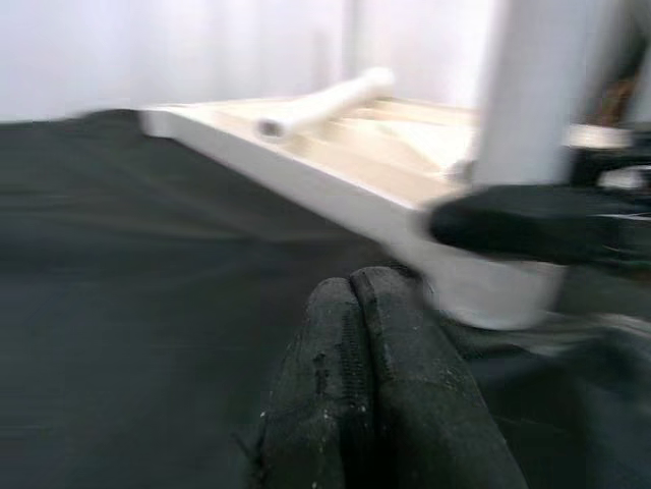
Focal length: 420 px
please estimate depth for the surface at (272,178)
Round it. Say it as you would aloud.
thirty-two centimetres
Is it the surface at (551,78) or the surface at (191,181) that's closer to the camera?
the surface at (551,78)
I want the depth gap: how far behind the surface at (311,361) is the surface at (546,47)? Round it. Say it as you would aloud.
nine centimetres
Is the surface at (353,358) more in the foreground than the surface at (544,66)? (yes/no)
yes
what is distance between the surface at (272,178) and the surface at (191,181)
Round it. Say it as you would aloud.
seven centimetres
